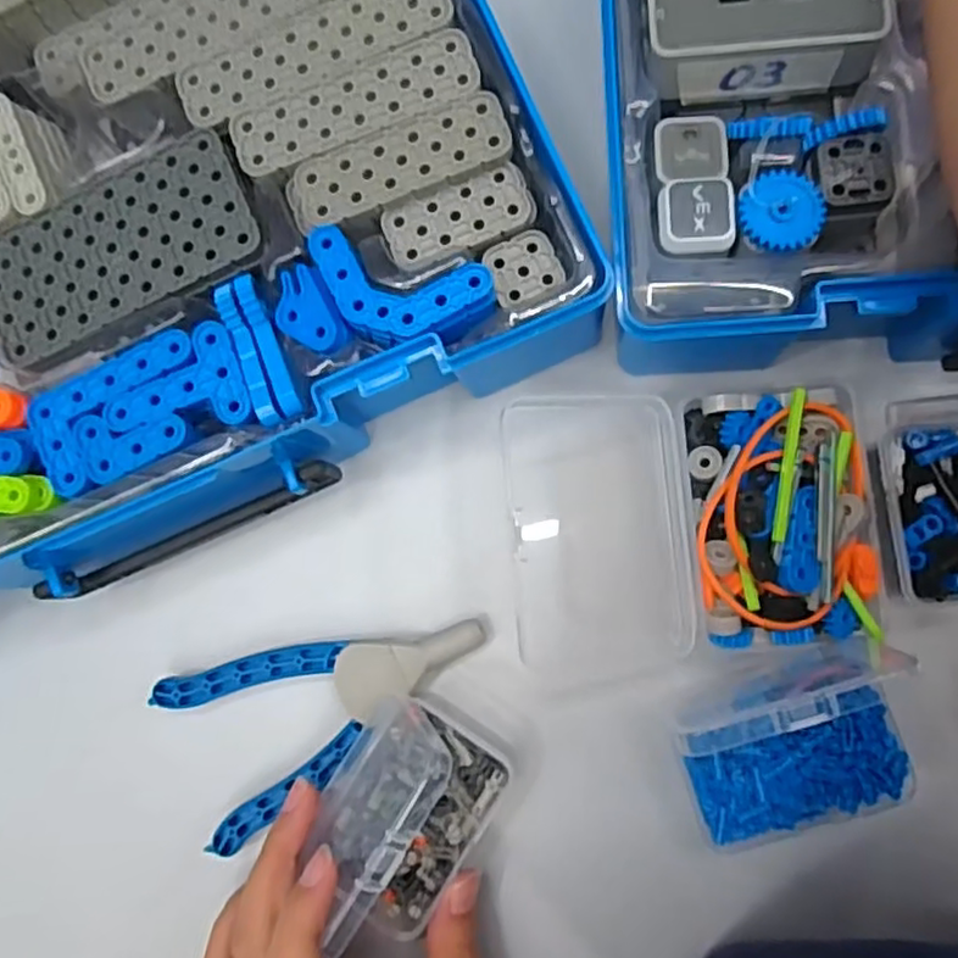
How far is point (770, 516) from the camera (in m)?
0.271
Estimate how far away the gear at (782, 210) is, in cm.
24.8
